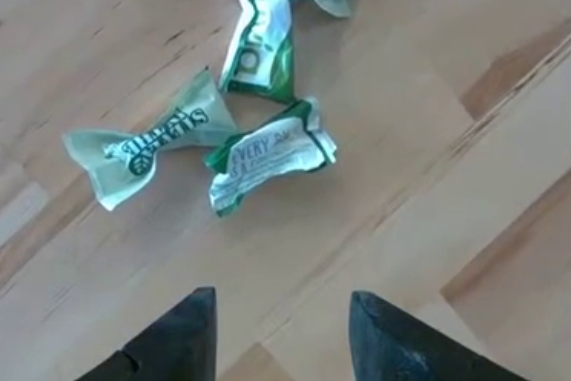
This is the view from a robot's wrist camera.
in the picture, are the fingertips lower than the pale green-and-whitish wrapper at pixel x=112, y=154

Yes.

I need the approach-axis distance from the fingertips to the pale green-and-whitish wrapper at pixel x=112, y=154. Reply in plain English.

That'd be 76 millimetres.

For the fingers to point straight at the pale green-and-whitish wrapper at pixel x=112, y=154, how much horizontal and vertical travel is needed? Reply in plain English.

Approximately 57 millimetres left and 21 millimetres up.

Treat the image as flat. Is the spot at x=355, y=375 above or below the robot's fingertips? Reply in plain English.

The spot at x=355, y=375 appears below the robot's fingertips in the image.

